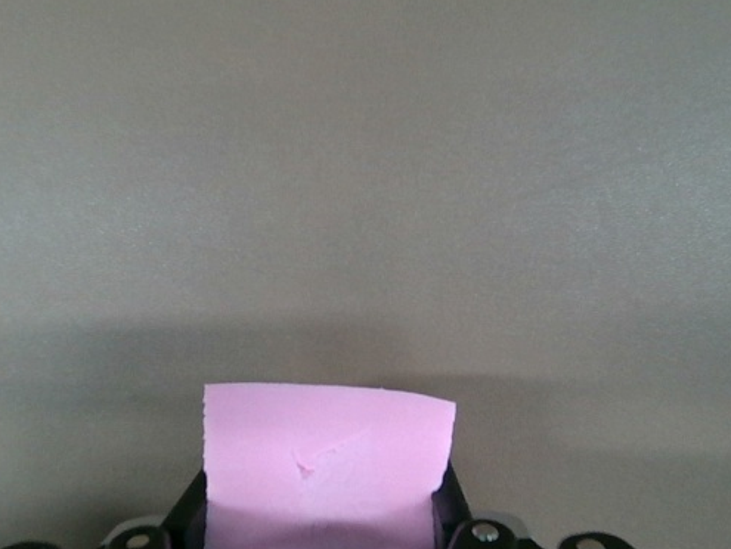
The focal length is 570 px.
### Identify whichever of pixel x=433, y=498 and pixel x=464, y=49 lies farther from the camera.
[1] pixel x=433, y=498 [2] pixel x=464, y=49
2

### Find the distance between pixel x=706, y=459 and the camera.
[1] 20 cm [2] 14 cm
1

### Estimate the camera's range to pixel x=508, y=413.
[1] 41 cm [2] 83 cm [3] 20 cm
3

### Depth to pixel x=423, y=537, please.
[1] 21 cm [2] 34 cm [3] 13 cm
3

### Estimate depth: pixel x=172, y=365.
[1] 4 cm [2] 47 cm [3] 10 cm [4] 22 cm
4

### For this image, determine the depth of pixel x=90, y=341.
[1] 22 cm [2] 12 cm [3] 7 cm
1

